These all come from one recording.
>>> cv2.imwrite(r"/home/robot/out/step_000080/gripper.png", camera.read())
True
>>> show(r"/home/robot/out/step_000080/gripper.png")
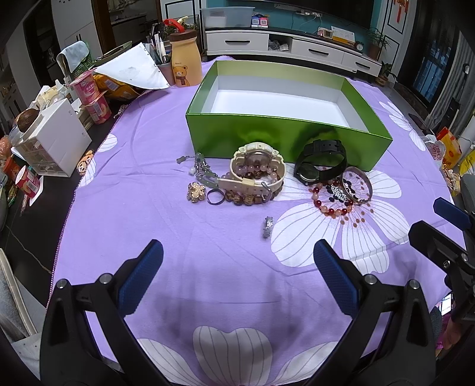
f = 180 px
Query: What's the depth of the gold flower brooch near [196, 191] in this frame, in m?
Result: 0.206m.
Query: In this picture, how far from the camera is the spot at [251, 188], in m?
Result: 0.194m.
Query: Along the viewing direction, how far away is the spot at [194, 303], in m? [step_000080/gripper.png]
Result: 0.151m.
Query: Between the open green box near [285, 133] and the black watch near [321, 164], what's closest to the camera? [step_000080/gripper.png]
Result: The open green box.
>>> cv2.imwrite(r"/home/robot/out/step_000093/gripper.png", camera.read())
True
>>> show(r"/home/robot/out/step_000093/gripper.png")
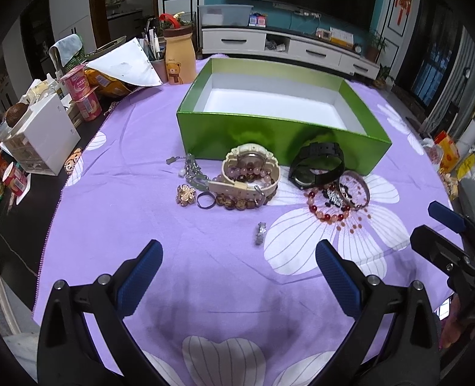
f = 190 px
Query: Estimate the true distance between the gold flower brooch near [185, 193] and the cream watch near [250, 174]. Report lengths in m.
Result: 0.078m.
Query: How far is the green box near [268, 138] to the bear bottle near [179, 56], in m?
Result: 0.295m.
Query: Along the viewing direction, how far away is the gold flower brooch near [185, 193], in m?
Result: 0.197m.
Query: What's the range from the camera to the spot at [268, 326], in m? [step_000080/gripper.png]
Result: 0.138m.
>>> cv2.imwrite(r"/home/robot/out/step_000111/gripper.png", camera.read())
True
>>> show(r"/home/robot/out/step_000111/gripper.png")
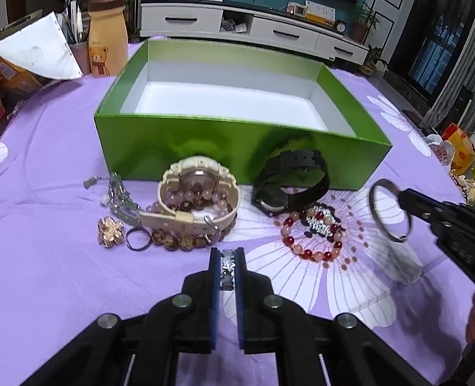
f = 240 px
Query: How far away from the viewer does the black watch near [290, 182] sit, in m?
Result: 0.238m.
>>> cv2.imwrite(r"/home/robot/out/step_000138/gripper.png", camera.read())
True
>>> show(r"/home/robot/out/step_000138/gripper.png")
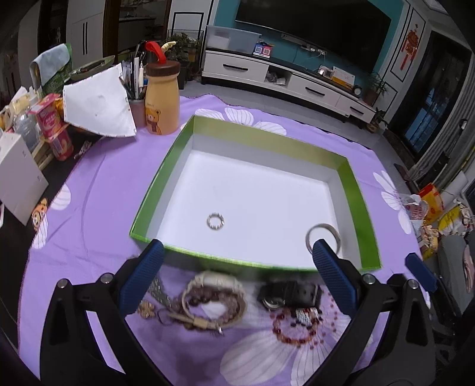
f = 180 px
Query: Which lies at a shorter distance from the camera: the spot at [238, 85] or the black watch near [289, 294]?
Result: The black watch near [289, 294].
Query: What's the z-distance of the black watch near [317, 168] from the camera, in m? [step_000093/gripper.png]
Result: 0.239m.
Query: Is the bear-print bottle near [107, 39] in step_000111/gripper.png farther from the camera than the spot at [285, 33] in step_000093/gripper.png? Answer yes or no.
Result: No.
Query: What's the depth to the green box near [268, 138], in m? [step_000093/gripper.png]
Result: 0.200m.
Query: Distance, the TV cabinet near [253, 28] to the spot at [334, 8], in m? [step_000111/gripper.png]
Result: 0.957m.
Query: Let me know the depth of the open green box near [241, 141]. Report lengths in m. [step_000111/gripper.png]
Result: 0.188m.
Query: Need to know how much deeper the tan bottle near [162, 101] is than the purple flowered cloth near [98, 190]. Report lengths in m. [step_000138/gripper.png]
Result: 0.057m.
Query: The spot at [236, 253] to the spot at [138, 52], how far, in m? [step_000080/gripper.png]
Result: 0.509m.
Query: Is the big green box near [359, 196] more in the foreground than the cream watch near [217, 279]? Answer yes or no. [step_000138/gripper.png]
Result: No.
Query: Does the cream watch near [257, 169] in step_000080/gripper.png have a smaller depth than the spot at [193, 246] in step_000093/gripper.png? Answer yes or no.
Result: No.
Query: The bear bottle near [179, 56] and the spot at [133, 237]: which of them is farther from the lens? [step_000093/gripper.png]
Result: The bear bottle near [179, 56].
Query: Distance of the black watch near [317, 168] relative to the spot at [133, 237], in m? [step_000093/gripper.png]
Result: 0.248m.
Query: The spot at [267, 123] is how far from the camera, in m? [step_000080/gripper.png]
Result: 0.191m.
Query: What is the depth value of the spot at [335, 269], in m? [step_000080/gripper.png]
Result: 0.079m.
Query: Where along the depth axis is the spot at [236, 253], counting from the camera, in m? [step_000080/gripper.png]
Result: 0.180m.
